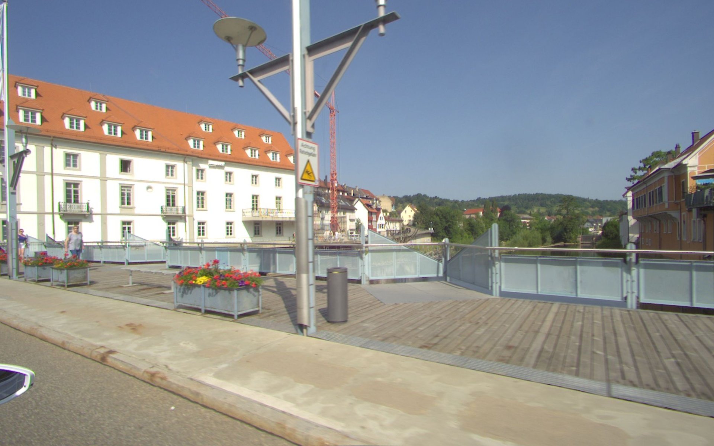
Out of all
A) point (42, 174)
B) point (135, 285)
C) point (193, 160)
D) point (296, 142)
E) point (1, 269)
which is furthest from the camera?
point (193, 160)

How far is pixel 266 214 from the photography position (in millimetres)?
50478

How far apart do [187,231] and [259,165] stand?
42.3ft

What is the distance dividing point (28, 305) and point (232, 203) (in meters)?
42.6

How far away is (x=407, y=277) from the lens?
374 inches

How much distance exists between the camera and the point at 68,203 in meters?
35.4

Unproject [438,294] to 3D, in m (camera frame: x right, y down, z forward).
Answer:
(1.74, 1.34, 7.81)

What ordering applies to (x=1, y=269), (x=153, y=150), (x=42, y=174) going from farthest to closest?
(x=153, y=150)
(x=42, y=174)
(x=1, y=269)

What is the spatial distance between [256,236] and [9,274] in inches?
1487

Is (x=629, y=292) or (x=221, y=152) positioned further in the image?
(x=221, y=152)

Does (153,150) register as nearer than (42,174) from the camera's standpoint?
No

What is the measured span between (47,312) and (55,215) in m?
36.2

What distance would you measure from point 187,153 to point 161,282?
37253 millimetres

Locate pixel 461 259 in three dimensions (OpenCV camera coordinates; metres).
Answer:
(2.56, 0.71, 8.95)

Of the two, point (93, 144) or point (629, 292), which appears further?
point (93, 144)

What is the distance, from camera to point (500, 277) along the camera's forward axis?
750cm

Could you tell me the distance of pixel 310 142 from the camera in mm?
5022

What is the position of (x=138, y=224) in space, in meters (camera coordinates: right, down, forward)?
(-23.73, -0.53, 39.59)

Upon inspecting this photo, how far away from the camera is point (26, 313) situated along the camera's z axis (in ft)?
21.3

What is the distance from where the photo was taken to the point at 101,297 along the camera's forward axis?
7.97m

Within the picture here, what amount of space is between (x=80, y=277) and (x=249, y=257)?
4394 millimetres

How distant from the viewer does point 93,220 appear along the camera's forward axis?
36697mm

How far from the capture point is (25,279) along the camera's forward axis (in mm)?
11090
